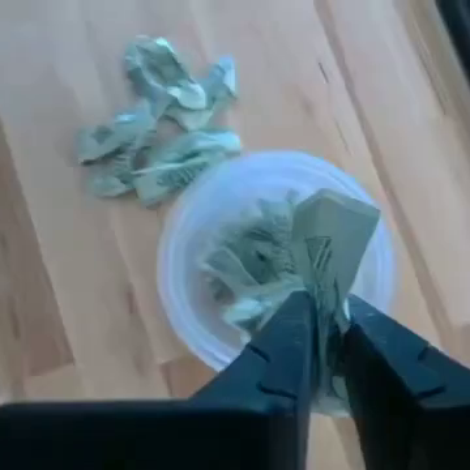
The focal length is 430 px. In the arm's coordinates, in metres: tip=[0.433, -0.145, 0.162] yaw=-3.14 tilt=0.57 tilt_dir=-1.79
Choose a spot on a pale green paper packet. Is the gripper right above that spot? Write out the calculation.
Pale green paper packet: pixel (329, 238)
Going straight down, the gripper lands at: (269, 315)
Offset right in the image: about -0.002 m
Offset up in the image: about 0.016 m
Image right, in the arm's axes = (cos(yaw), sin(yaw)) = (cos(-3.14), sin(-3.14)) = (-1.000, -0.002)
Image up, in the arm's axes = (-sin(yaw), cos(yaw)) = (0.002, -1.000)
Move = offset right * image right + offset up * image up = -0.002 * (-1.000, -0.002) + 0.016 * (0.002, -1.000) = (0.002, -0.016) m
Goal = tip + move = (0.433, -0.145) + (0.002, -0.016) = (0.435, -0.161) m
Length of the move = sqrt(0.002^2 + (-0.016)^2) = 0.016 m
Lined up (within 0.02 m)? 0.016 < 0.02, so yes
